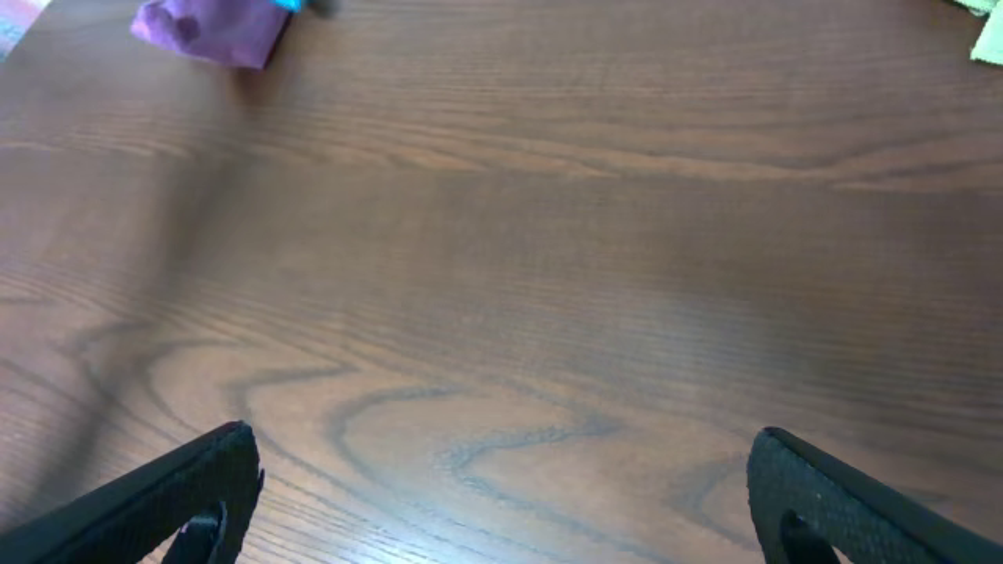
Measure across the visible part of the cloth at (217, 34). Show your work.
Real span ~ 15.5 cm
Edge pixels: (135, 34), (278, 34)
Apparent span = 278 - 135 = 143 px
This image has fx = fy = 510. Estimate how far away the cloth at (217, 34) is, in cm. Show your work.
Distance from the camera = focal length * real span / apparent span = 510 * 15.5 / 143 = 55.3 cm
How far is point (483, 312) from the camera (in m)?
0.364
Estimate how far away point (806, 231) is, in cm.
32.4
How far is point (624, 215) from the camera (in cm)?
36.6
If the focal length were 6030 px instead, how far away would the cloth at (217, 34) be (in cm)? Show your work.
Distance from the camera = focal length * real span / apparent span = 6030 * 15.5 / 143 = 653.6 cm
